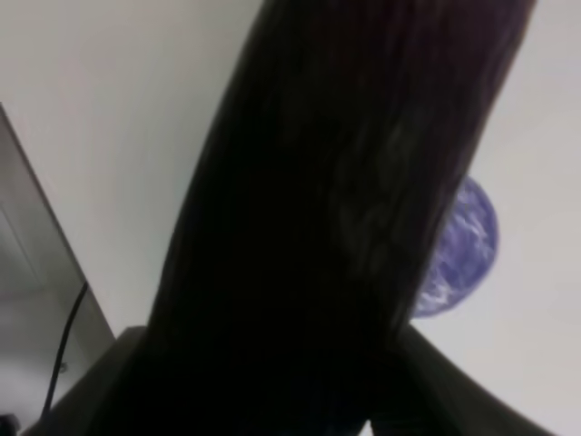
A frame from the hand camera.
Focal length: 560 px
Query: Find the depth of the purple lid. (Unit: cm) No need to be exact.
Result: Approx. 22 centimeters
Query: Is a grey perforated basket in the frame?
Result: Nope
